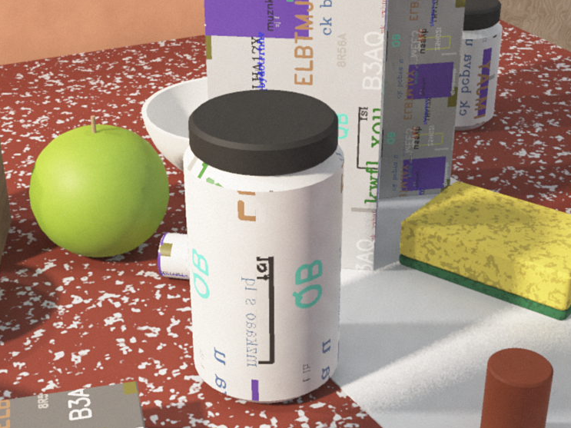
Is the jar at (x=264, y=242) more distant from the camera than 800 millimetres? Reply YES or NO.
Answer: NO
Which is the closer of the two, the sponge at (x=504, y=248) or the cylinder at (x=516, y=400)?
Answer: The cylinder
Is the surface at (x=136, y=184) less than 360 millimetres away from where the picture was taken? Reply YES or NO.
Answer: NO
